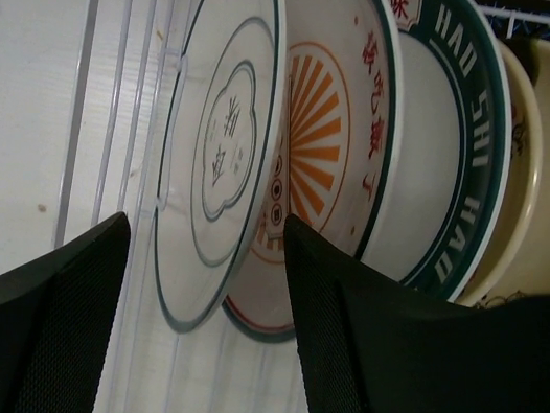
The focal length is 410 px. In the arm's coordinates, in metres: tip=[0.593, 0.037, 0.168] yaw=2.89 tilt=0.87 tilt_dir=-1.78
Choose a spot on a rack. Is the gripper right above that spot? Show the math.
Rack: pixel (208, 374)
Going straight down, the gripper lands at: (226, 196)
Gap right in the picture ≈ -0.012 m
Gap up in the picture ≈ -0.136 m
Picture right, in the arm's axes = (cos(yaw), sin(yaw)) = (cos(2.89), sin(2.89)) = (-0.969, 0.249)
Picture up, in the arm's axes = (-sin(yaw), cos(yaw)) = (-0.249, -0.969)
Move = gap right × picture right + gap up × picture up = -0.012 × (-0.969, 0.249) + (-0.136) × (-0.249, -0.969) = (0.045, 0.129) m
New position = tip + move = (0.593, 0.037) + (0.045, 0.129) = (0.638, 0.166) m
Length of the move = √(0.045² + 0.129²) = 0.137 m
Lined up (within 0.02 m)? 0.137 ≥ 0.02, so no
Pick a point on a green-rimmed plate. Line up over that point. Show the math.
Green-rimmed plate: pixel (429, 245)
Going straight down, the gripper lands at: (226, 196)
Gap right in the picture ≈ 0.083 m
Gap up in the picture ≈ -0.007 m
Picture right, in the arm's axes = (cos(yaw), sin(yaw)) = (cos(2.89), sin(2.89)) = (-0.969, 0.249)
Picture up, in the arm's axes = (-sin(yaw), cos(yaw)) = (-0.249, -0.969)
Move = gap right × picture right + gap up × picture up = 0.083 × (-0.969, 0.249) + (-0.007) × (-0.249, -0.969) = (-0.079, 0.027) m
New position = tip + move = (0.593, 0.037) + (-0.079, 0.027) = (0.514, 0.064) m
Length of the move = √((-0.079)² + 0.027²) = 0.083 m
Lined up to begin with (within 0.02 m)? 0.083 ≥ 0.02, so no
